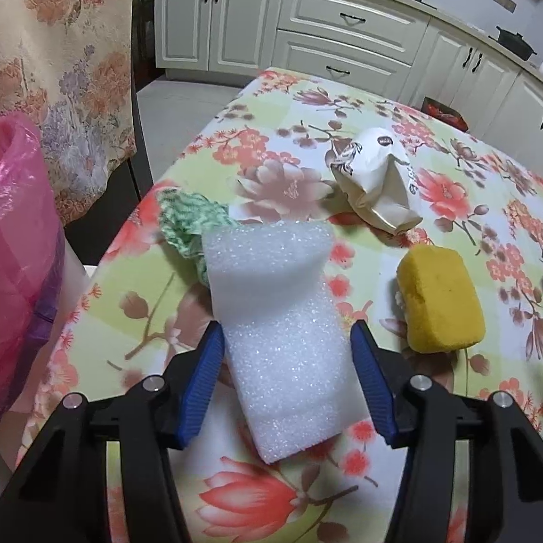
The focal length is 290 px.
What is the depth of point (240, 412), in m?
0.132
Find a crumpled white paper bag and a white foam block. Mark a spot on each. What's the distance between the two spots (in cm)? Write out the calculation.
Crumpled white paper bag: pixel (376, 186), depth ≈ 19.3 cm
White foam block: pixel (277, 318), depth ≈ 11.1 cm
Difference across the image ≈ 9.8 cm
Depth difference = 19.3 − 11.1 = 8.2 cm
Distance = √(difference across the image² + depth difference²) = √(9.8² + 8.2²) = 12.8 cm
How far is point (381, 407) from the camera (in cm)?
7.5
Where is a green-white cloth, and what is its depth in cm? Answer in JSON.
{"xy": [190, 224], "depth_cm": 16.0}
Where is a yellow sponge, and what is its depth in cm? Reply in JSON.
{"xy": [439, 306], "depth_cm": 14.6}
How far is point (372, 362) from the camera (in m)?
0.090
